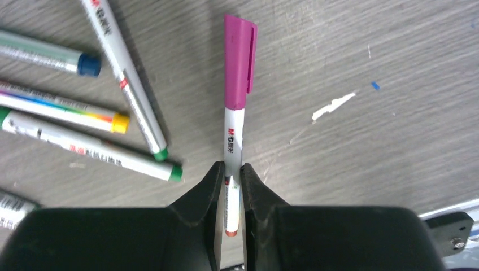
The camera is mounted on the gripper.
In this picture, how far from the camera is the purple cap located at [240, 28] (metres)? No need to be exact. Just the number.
0.10
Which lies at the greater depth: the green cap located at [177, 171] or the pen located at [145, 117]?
green cap
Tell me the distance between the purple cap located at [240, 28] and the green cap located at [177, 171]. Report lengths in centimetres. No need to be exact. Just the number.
10
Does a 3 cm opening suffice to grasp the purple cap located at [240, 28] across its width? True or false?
True
